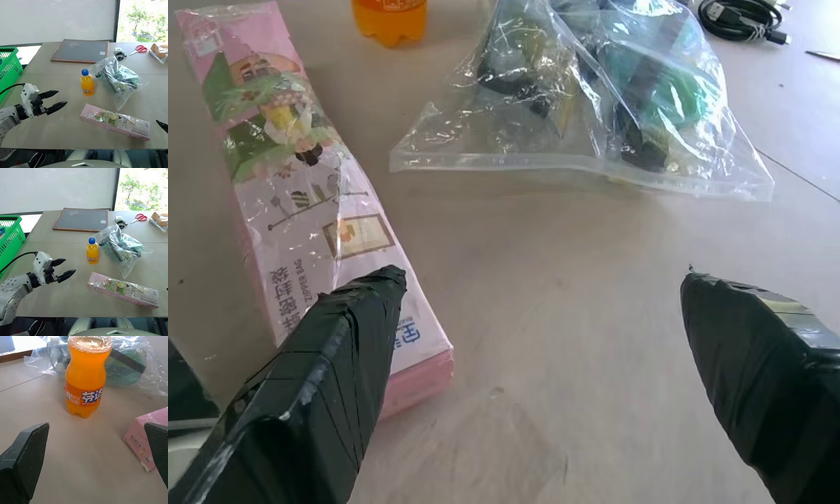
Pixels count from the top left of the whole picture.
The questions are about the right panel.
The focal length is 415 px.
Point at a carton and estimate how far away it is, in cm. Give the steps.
Position in the image: (306, 179)
Endpoints: (247, 232), (364, 173)
Span in pixels = sqrt((364 - 247)**2 + (232 - 173)**2) = 131 px
Actual span ~ 5.8 cm
Depth = focal length * actual span / span in pixels = 415 * 5.8 / 131 = 18.4 cm
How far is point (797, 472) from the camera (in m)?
0.06
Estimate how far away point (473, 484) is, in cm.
16.6
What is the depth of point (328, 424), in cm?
6.1
